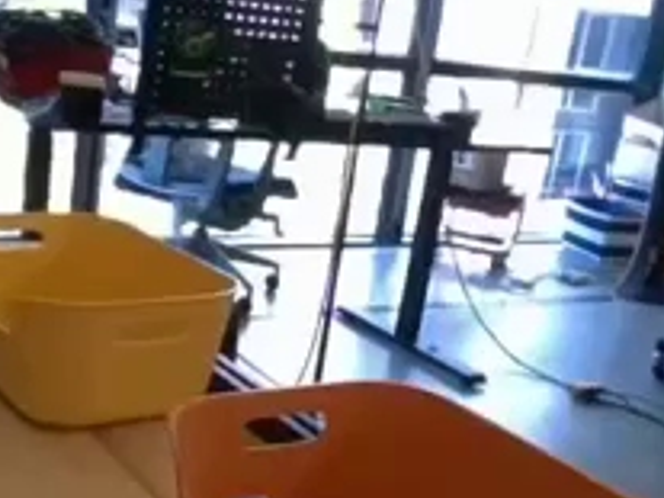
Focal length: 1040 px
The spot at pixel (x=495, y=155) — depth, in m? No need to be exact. 4.65 metres
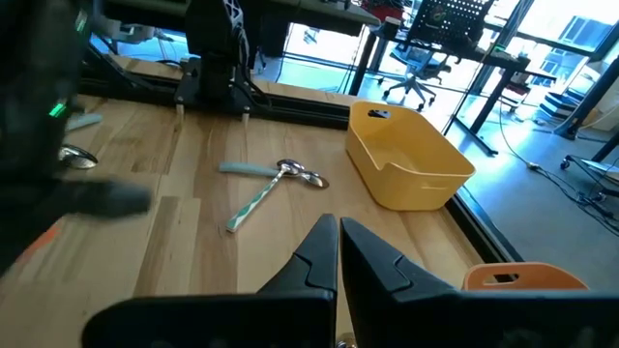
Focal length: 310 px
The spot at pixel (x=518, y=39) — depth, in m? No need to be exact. 3.69 metres
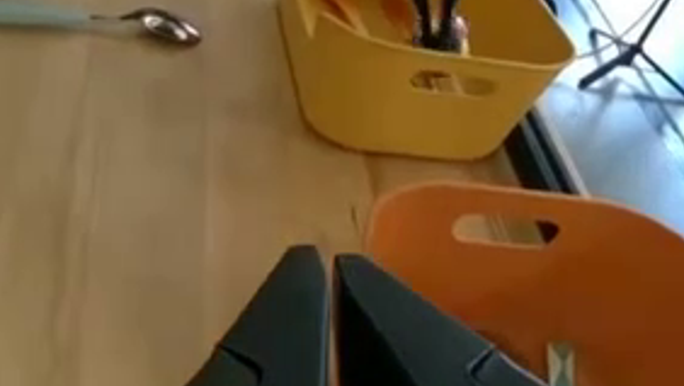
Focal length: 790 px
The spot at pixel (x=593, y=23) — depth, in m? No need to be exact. 2.79 metres
